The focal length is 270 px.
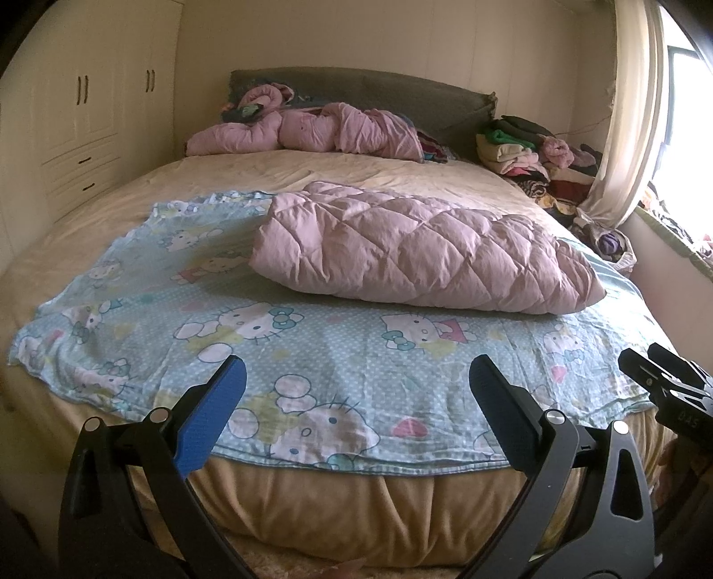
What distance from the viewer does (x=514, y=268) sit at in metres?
0.330

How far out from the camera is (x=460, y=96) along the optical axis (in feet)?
5.556

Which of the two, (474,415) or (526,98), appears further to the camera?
(526,98)

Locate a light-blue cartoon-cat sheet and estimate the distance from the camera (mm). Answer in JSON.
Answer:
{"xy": [312, 347], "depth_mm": 286}

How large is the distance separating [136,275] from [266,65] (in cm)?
224.5

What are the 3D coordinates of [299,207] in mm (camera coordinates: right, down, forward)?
(-76, -101, 350)

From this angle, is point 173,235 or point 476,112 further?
point 476,112

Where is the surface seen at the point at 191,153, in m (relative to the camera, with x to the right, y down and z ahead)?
(-0.923, -0.728, 1.213)

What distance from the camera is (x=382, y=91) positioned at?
1.692 metres

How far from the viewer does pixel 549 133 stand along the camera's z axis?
1464mm

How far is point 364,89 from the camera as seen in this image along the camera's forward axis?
5.543ft

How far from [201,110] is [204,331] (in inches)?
101.98

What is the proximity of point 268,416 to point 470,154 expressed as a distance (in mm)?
2254

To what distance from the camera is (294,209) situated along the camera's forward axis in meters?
0.347

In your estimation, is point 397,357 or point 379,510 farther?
point 397,357

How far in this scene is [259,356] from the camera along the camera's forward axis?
26.8 cm

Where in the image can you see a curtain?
[624, 111]

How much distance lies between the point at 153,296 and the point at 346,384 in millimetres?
291

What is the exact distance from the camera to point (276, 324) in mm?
308
